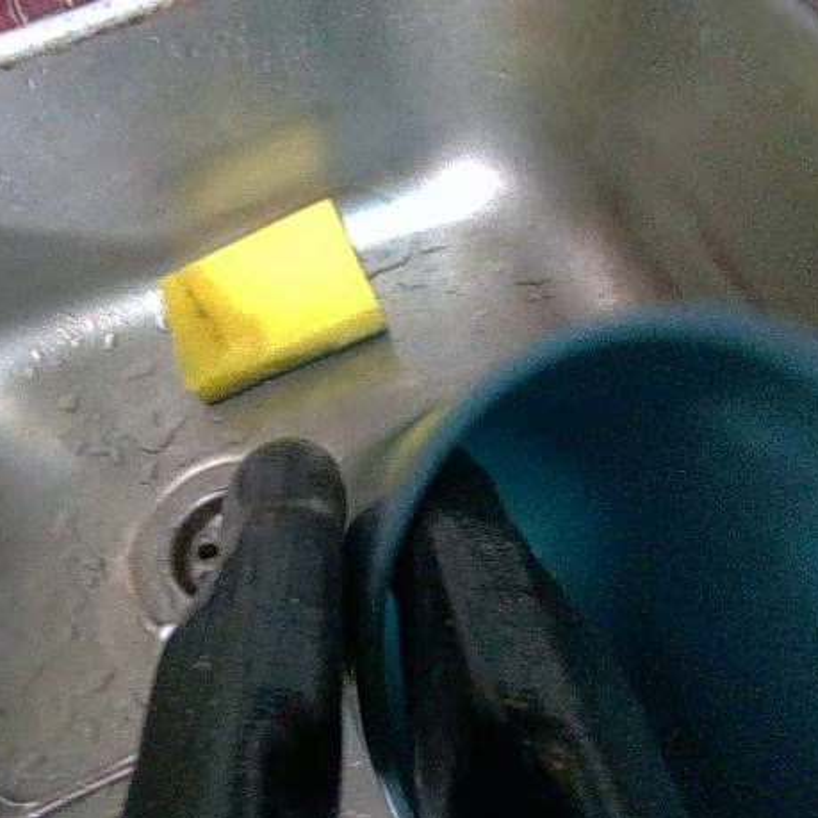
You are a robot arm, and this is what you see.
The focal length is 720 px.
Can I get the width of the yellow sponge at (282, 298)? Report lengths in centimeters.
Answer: 9.0 centimeters
